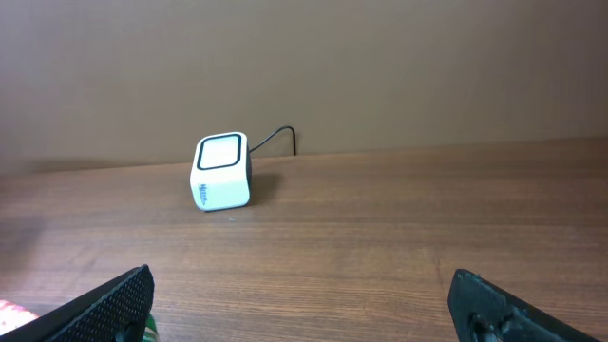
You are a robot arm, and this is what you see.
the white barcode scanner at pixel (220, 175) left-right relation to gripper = Left.
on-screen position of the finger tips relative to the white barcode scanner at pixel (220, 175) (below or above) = Below.
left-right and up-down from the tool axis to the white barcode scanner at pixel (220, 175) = 4.9 in to the left / 5.2 in down.
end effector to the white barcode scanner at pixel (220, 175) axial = 14.0 in.
